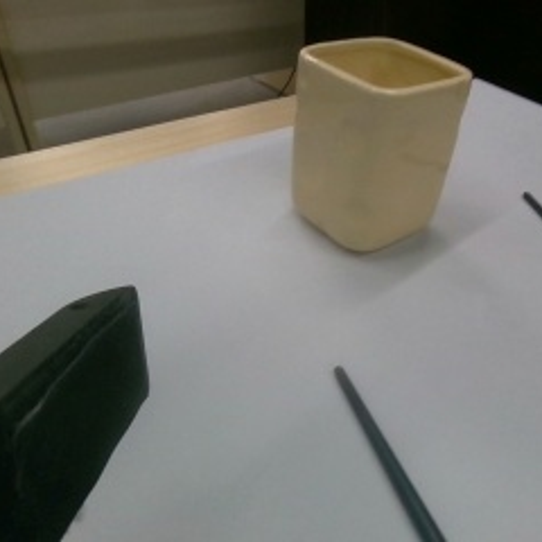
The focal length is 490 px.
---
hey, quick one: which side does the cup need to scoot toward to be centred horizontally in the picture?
Left.
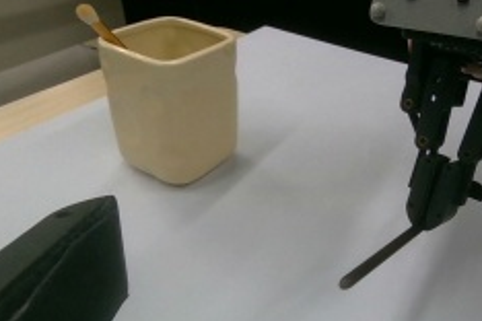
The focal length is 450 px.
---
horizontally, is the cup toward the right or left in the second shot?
Left.
